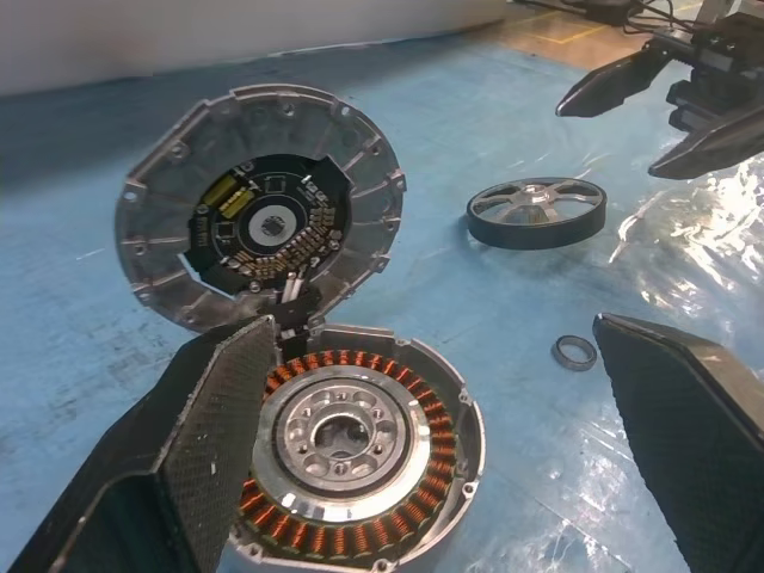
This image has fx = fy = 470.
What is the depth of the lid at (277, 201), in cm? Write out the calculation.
True span ≈ 8.4 cm
Edges: (116, 221), (404, 187)
Span in pixels = √((404 - 116)² + (221 - 187)²) = 290 px
Distance from the camera = focal length · true span / span in pixels = 470 · 8.4 / 290 = 13.6 cm
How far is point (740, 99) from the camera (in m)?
0.242
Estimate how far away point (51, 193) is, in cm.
33.6
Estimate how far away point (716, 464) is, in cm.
6.5
